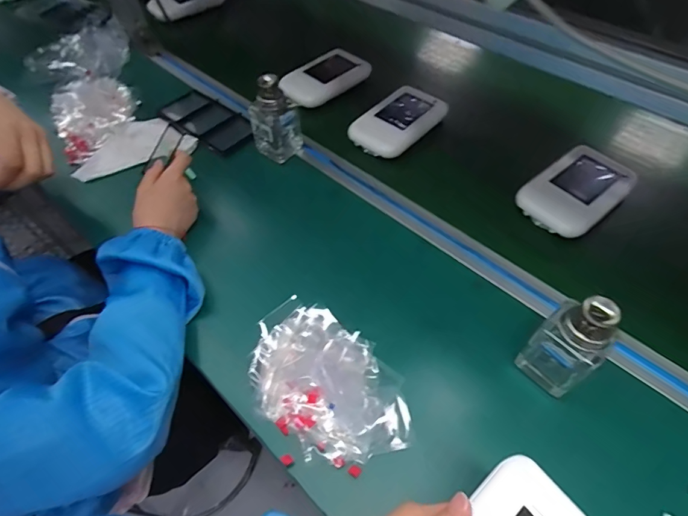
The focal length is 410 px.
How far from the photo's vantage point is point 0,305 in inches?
15.97

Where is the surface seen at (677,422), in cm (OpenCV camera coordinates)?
(31.1, 15.3, 38.0)

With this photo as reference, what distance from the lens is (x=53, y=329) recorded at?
0.532 meters

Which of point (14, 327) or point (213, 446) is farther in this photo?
point (213, 446)

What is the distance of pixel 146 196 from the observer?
525 millimetres

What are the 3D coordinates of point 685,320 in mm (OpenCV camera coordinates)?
(594, 110, 708)

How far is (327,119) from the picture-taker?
76.2 cm

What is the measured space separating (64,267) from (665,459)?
0.757 m

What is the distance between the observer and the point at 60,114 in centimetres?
70.1

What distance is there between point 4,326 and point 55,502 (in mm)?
186

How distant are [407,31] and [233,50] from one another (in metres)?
0.408

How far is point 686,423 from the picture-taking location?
379 mm

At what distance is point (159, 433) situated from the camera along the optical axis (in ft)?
1.191

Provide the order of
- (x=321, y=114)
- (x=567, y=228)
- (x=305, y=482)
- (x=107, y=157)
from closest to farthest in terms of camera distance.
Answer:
(x=305, y=482)
(x=567, y=228)
(x=107, y=157)
(x=321, y=114)

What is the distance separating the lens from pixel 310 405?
1.313ft

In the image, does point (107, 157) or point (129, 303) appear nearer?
point (129, 303)

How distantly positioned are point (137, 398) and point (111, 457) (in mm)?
48

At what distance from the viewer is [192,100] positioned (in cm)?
76.6

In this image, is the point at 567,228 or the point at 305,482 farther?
the point at 567,228

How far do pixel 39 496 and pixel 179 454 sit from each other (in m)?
0.294

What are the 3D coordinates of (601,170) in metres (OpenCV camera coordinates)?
(0.353, -0.120, 0.560)

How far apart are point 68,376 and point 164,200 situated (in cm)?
25.3

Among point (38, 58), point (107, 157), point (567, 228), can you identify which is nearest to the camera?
point (567, 228)
